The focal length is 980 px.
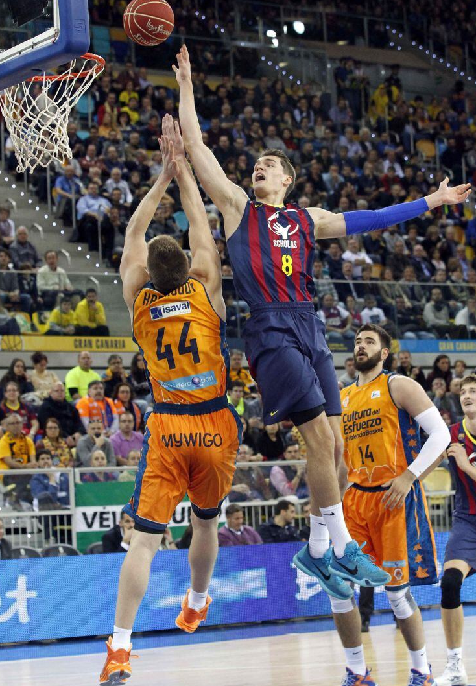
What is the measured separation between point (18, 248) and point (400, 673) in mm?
9352

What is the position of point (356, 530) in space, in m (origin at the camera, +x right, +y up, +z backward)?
(0.96, -1.52, -7.96)

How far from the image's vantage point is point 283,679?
27.8ft

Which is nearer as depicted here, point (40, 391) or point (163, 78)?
point (40, 391)

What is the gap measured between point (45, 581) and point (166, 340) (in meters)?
5.49

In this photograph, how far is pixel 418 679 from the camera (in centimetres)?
723

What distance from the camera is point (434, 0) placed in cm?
2920

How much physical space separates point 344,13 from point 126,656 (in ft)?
79.3

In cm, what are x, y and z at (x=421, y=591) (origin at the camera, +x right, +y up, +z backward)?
(249, -337, -1332)

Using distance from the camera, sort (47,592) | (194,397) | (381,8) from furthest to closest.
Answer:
1. (381,8)
2. (47,592)
3. (194,397)

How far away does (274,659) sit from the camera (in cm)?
956

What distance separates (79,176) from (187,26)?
769 centimetres

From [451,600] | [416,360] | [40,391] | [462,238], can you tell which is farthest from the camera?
[462,238]

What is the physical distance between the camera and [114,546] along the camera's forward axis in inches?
458

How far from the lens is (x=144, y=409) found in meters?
14.0

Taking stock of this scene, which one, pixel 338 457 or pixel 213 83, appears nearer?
pixel 338 457

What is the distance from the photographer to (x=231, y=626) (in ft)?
39.8

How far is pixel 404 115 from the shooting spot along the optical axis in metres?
25.3

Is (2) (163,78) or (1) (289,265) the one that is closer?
(1) (289,265)

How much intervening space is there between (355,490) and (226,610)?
454 centimetres

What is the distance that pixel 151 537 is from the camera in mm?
6333

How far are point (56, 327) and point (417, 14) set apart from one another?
62.0 ft

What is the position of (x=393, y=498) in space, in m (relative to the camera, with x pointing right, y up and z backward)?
(1.19, -1.19, -7.54)
